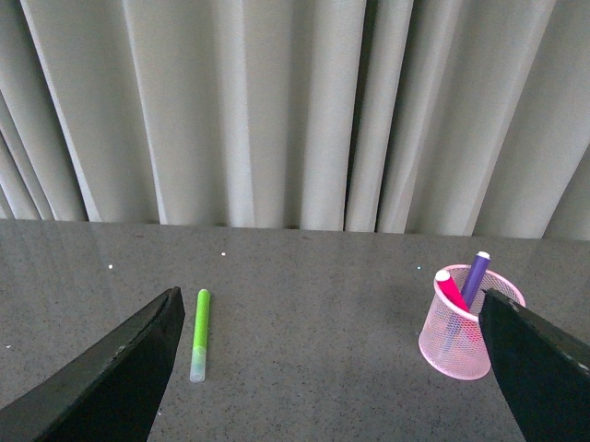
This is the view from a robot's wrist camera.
How far ahead of the fingertips is the green marker, measured along the gripper's pointing direction, in cm? Use a full sentence.
Answer:
Along the tool axis, the green marker sits beyond the tool tip by 25.4cm.
What's the forward offset of the purple pen from the fingertips along the tool axis, in cm? Use a full sentence.
Answer:
The approach-axis offset between the TCP and the purple pen is 22.9cm.
Relative to the gripper, how far over to the left or right is the purple pen, in cm? Use a full sentence.
Answer:
The left-right offset of the purple pen with respect to the end effector is 18.3cm right.
Give me the in-plane correction for aiming the gripper at the green marker. In cm, please. Use a full sentence.
Answer:
You point straight at the green marker after moving 12.2cm left and 25.4cm down.
